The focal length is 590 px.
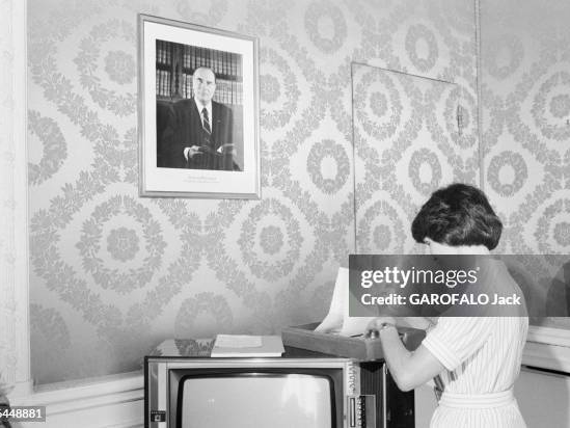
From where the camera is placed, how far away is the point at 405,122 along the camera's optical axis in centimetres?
234

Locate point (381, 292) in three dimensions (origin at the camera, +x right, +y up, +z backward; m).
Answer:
(0.34, -0.28, -2.10)

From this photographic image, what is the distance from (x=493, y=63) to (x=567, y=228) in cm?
77

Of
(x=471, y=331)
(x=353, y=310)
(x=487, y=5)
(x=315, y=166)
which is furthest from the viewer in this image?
(x=487, y=5)

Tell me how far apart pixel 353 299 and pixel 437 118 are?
113 cm

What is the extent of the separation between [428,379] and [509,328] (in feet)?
0.73

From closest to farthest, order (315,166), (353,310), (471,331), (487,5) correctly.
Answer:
(471,331)
(353,310)
(315,166)
(487,5)

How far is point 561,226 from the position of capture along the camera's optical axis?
233 cm

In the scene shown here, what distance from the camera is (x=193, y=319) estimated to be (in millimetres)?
1835

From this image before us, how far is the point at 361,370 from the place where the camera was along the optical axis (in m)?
1.39

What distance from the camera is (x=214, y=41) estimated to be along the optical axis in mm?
1883

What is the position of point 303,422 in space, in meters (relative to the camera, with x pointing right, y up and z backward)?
(0.04, -0.50, -1.40)

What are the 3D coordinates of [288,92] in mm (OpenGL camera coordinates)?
(11, 419, -2037)

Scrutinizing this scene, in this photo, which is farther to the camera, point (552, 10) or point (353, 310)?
point (552, 10)

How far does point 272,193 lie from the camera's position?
6.54 ft

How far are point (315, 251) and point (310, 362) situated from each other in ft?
2.45

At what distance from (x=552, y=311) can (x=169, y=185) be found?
5.13 ft

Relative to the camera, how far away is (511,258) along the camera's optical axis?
97.5 inches

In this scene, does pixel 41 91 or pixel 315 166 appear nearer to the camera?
pixel 41 91

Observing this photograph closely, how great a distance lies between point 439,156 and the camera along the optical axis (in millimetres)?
2440

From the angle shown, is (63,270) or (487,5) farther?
(487,5)

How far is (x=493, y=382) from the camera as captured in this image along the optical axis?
54.3 inches

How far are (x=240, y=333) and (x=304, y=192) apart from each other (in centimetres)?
54
